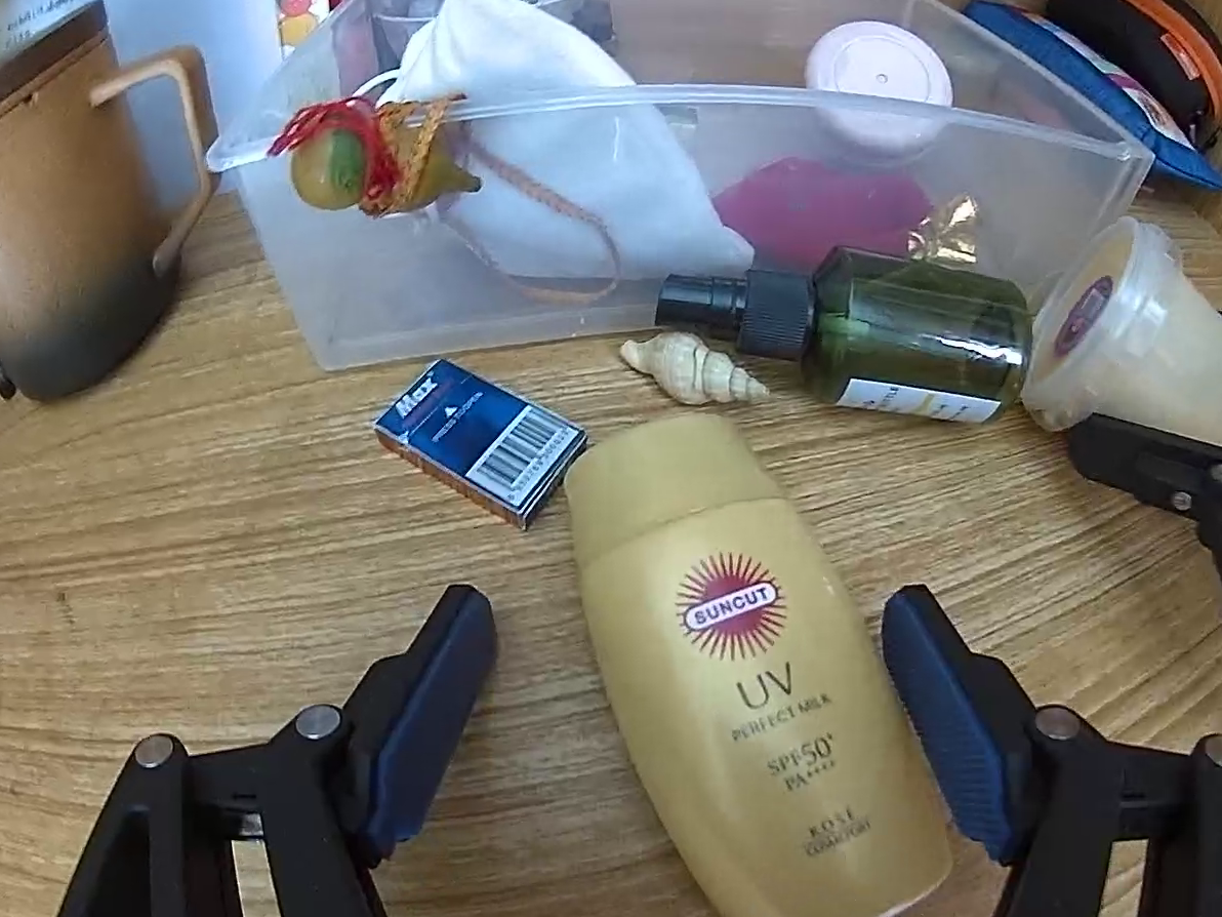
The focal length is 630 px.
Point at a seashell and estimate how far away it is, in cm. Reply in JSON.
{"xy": [691, 367], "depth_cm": 15.4}
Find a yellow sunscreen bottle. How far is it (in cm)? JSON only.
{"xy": [754, 671], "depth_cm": 9.6}
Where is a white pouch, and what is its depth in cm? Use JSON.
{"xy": [546, 169], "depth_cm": 12.8}
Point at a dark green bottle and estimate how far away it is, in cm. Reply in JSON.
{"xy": [897, 337], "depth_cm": 14.3}
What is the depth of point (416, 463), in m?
0.140
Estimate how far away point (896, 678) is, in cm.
10.2
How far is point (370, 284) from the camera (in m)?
0.139
